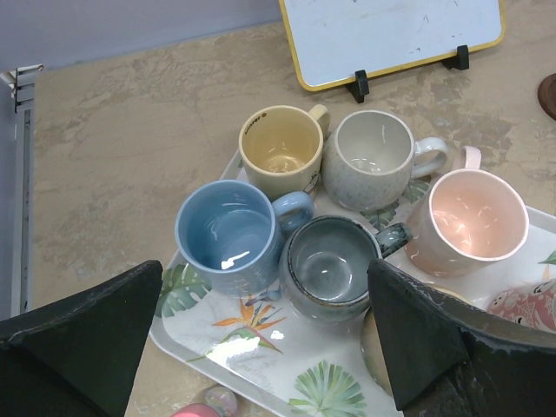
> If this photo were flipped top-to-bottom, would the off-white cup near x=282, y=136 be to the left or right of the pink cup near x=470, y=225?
left
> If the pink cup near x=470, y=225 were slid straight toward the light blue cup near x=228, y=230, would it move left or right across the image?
left
